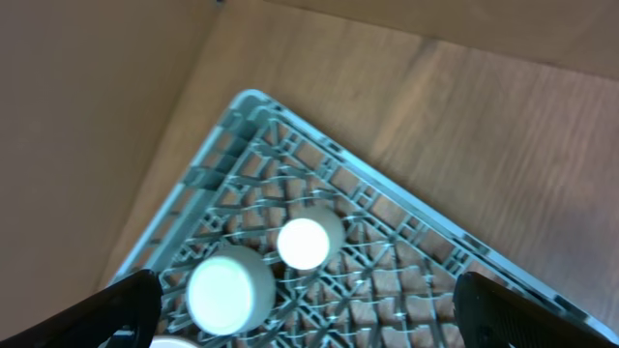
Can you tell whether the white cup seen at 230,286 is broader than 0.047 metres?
yes

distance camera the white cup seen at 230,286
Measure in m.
0.397

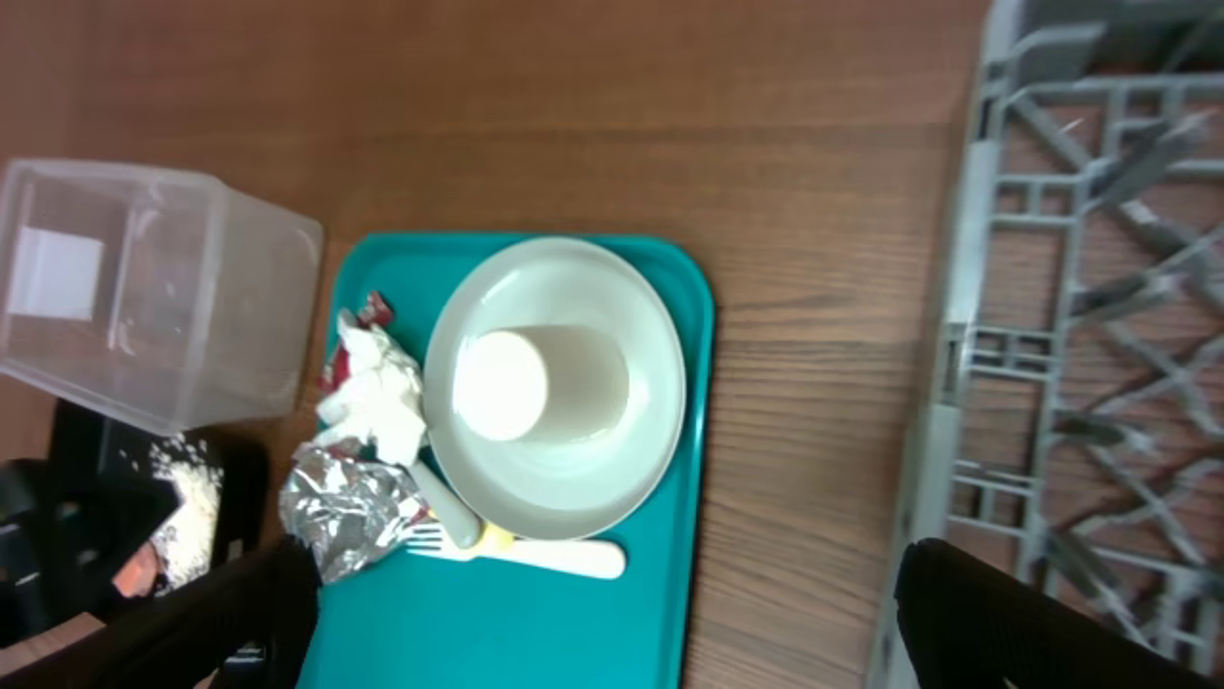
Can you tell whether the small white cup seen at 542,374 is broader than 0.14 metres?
no

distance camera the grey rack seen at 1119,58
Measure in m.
0.263

